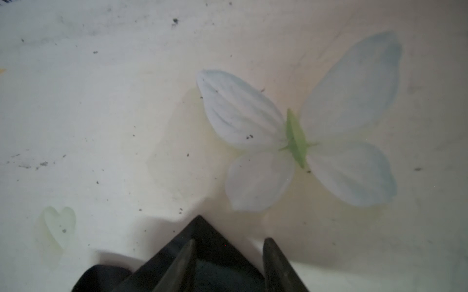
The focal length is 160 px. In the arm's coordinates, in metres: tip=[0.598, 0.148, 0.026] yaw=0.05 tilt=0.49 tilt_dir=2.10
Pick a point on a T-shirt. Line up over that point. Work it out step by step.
T-shirt: at (202, 232)
Going straight down, the gripper lands at: (230, 241)
Gap right in the picture ≈ -0.018 m
Gap up in the picture ≈ 0.004 m
Picture right, in the arm's axes = (cos(yaw), sin(yaw)) = (cos(0.05), sin(0.05)) = (0.999, 0.050)
Picture up, in the arm's axes = (-sin(yaw), cos(yaw)) = (-0.050, 0.999)
Move = gap right × picture right + gap up × picture up = -0.018 × (0.999, 0.050) + 0.004 × (-0.050, 0.999) = (-0.018, 0.003) m
New position = tip + move = (0.598, 0.148) + (-0.018, 0.003) = (0.580, 0.151) m
Distance to move = √((-0.018)² + 0.003²) = 0.018 m
Lined up before moving (within 0.02 m)? 0.018 < 0.02, so yes
